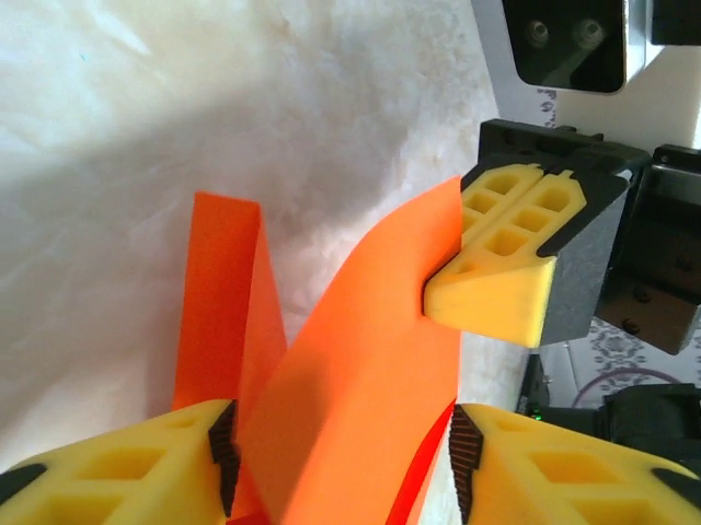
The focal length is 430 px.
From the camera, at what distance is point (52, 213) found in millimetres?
110

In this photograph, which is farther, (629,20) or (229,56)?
(229,56)

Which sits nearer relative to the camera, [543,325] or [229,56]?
[543,325]

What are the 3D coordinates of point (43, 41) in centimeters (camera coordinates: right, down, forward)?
(-8.0, -6.0, 11.4)

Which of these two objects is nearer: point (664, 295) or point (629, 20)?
point (629, 20)

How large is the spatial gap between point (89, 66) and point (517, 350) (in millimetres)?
447

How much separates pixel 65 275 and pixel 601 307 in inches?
7.25

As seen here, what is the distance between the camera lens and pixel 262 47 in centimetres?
18.5

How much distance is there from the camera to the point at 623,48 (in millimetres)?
128

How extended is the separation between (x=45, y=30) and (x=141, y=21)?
0.107 ft

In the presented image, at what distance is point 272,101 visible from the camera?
186mm

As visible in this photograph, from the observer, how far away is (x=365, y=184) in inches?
9.53

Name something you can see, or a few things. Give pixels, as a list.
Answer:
- curved paper [362,383]

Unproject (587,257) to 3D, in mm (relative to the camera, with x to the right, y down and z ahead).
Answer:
(75, -3, 132)

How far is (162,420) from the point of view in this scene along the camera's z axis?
0.08 meters

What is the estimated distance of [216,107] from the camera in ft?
0.53

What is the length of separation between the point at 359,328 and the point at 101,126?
94 millimetres

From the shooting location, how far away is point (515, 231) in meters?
0.14
